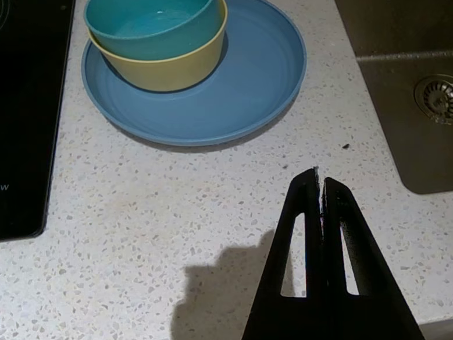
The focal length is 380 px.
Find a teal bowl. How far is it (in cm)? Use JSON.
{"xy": [151, 22], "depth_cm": 37.1}
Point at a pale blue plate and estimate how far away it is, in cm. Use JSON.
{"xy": [202, 115], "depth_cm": 34.2}
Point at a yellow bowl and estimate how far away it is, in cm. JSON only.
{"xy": [169, 74], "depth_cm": 32.4}
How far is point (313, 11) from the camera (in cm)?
43.5
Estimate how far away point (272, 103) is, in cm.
35.0
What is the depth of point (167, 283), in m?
0.275
